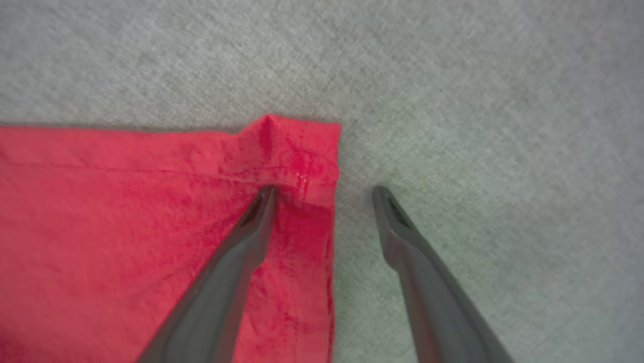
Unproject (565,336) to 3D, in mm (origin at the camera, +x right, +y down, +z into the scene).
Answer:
(124, 79, 114)

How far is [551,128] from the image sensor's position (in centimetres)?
7.9

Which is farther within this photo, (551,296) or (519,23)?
(551,296)

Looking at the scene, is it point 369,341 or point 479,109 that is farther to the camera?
point 369,341

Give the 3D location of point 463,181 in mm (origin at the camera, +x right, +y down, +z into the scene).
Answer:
(52, 1, 87)

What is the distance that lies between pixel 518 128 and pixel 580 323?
11.3 cm

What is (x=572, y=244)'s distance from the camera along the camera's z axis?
0.090m

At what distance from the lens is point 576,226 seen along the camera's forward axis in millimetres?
87

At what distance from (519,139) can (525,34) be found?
0.108 feet

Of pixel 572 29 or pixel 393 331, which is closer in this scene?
pixel 572 29

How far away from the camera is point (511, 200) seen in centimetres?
8.6

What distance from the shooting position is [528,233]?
88mm

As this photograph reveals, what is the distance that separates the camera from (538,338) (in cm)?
11.1

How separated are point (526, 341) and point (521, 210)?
0.248ft

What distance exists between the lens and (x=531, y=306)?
0.100 m

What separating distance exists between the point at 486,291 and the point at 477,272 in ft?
0.034

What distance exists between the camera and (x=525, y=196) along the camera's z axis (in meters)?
0.085

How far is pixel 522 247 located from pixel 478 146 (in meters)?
0.043

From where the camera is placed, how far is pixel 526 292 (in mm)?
97

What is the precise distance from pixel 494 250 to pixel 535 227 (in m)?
0.016

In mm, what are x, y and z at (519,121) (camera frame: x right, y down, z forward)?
(67, -19, 80)
